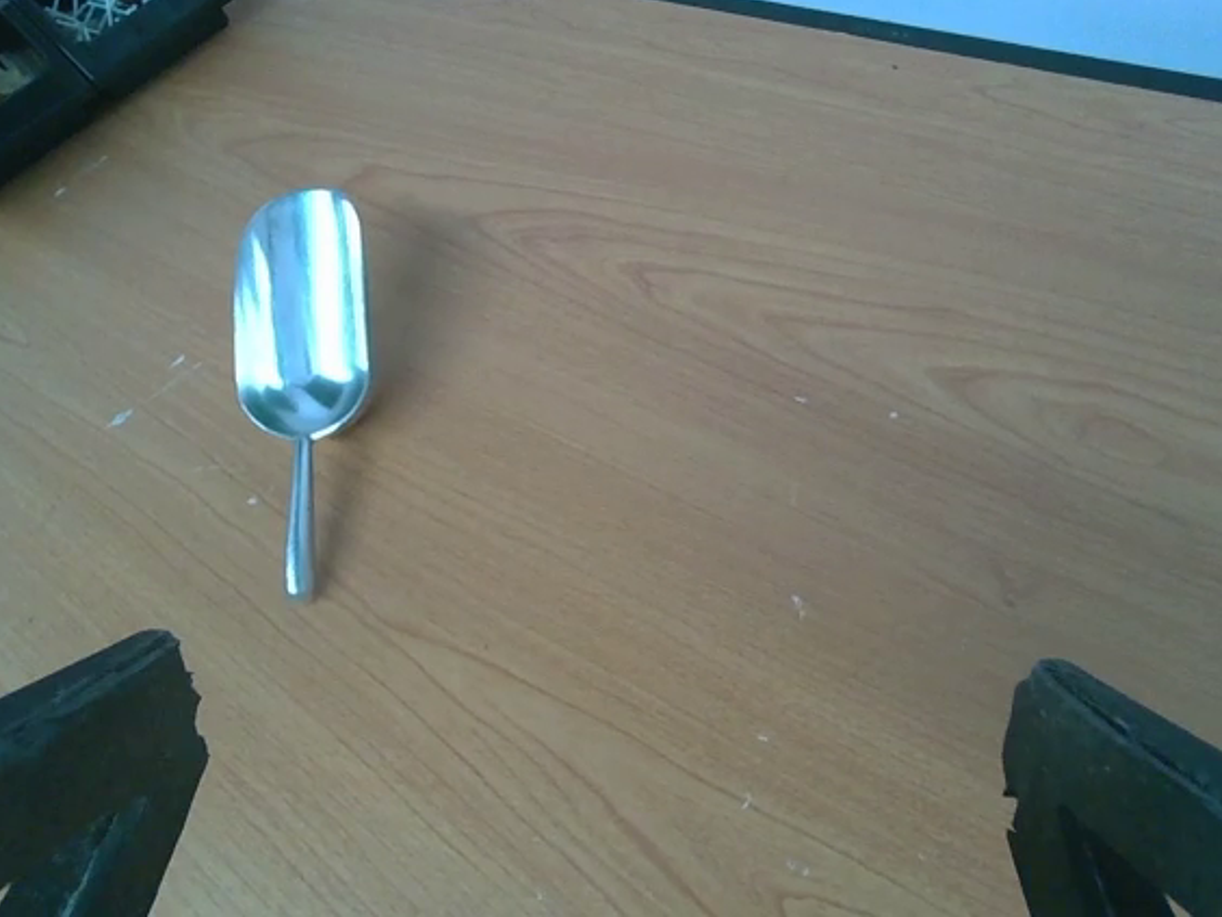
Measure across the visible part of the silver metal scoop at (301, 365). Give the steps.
Actual size: about 17.8 cm
Edges: (301, 191), (301, 599)
Apparent size = 599 - 191 = 408 px
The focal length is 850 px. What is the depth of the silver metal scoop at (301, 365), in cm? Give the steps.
Depth = focal length * actual size / apparent size = 850 * 17.8 / 408 = 37.1 cm
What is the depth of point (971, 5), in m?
0.459
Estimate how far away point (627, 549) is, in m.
0.320
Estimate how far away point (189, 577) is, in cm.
35.2
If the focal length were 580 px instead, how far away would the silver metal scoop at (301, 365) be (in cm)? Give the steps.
Depth = focal length * actual size / apparent size = 580 * 17.8 / 408 = 25.3 cm
